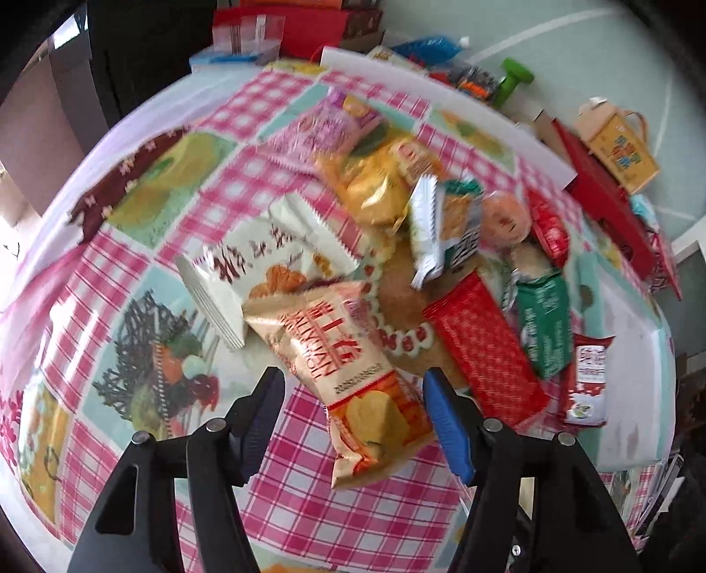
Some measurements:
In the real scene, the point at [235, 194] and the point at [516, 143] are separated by 13.9 inches, point to point.
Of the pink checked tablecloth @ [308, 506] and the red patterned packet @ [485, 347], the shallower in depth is the pink checked tablecloth.
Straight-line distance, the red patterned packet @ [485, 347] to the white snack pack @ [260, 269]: 5.6 inches.
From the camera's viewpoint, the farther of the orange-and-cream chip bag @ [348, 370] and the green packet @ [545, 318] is the green packet.
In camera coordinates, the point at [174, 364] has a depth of 5.0 inches.
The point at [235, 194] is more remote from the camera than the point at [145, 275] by 1.2 inches.
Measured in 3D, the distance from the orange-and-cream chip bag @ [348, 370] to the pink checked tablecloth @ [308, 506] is 3.4 inches.
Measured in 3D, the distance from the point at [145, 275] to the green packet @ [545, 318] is 10.4 inches.
